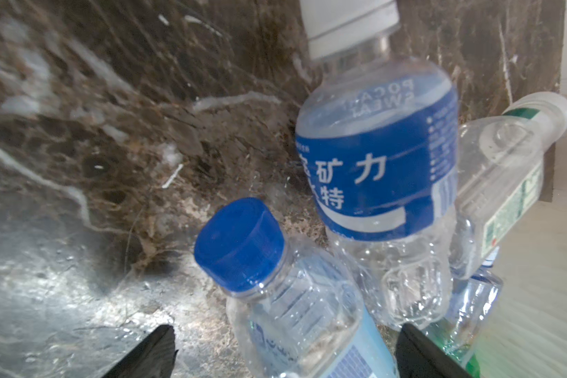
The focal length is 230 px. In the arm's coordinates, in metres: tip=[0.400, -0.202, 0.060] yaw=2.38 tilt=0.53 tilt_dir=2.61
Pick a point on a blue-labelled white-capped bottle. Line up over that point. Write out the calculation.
Blue-labelled white-capped bottle: at (378, 171)
Spot straight below the gripper: (282, 340)
Error right in the image ≈ 0.032 m
Error up in the image ≈ 0.064 m
Image right, in the arm's axes = (cos(yaw), sin(yaw)) = (cos(2.38), sin(2.38)) = (-0.724, 0.690)
Image up, in the arm's axes = (-sin(yaw), cos(yaw)) = (-0.690, -0.724)
Move = error right × image right + error up × image up = 0.032 × (-0.724, 0.690) + 0.064 × (-0.690, -0.724) = (-0.067, -0.024) m
Target = tip + move = (0.400, -0.202) + (-0.067, -0.024) = (0.333, -0.226) m
Length of the move = √((-0.067)² + (-0.024)²) = 0.071 m
Lined up before moving (within 0.02 m)? 0.071 ≥ 0.02, so no
